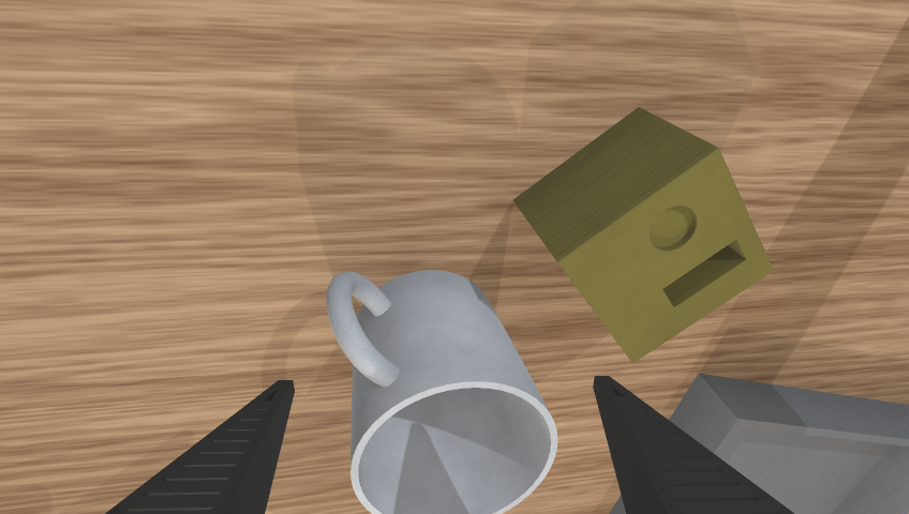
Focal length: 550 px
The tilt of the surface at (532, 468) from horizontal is 88°.
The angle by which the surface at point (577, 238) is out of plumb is 0°.
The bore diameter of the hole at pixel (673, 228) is 20 mm.
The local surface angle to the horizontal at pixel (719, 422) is 90°.
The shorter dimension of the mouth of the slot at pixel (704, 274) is 13 mm.
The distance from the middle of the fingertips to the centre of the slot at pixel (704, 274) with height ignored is 119 mm.
